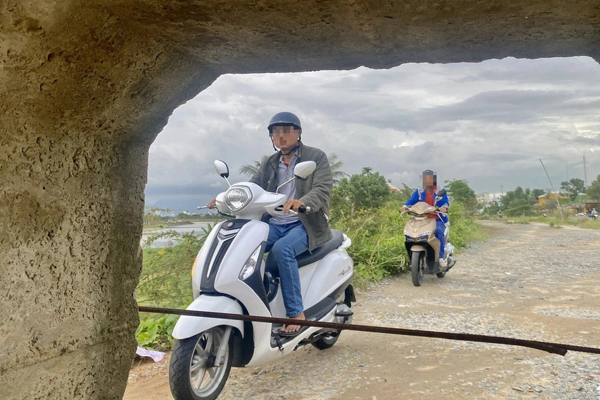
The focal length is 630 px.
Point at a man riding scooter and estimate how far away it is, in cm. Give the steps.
Pixel: (299, 197)
Opposite edges: (290, 112), (297, 334)
Size in the image = √((297 - 290)² + (334 - 112)²) = 222 px
Physical size ≈ 122.5 cm
Depth = focal length · physical size / size in the image = 630 · 122.5 / 222 = 347.6 cm
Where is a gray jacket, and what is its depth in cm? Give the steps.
Pixel: (305, 191)
Opposite edges: (278, 151), (330, 239)
Size in the image = √((330 - 278)² + (239 - 151)²) = 102 px
Physical size ≈ 56.4 cm
Depth = focal length · physical size / size in the image = 630 · 56.4 / 102 = 348.4 cm
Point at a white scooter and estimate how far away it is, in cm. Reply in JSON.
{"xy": [251, 294], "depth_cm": 312.2}
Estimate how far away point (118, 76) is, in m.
1.889
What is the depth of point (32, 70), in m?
1.712
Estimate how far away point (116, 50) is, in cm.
185.2
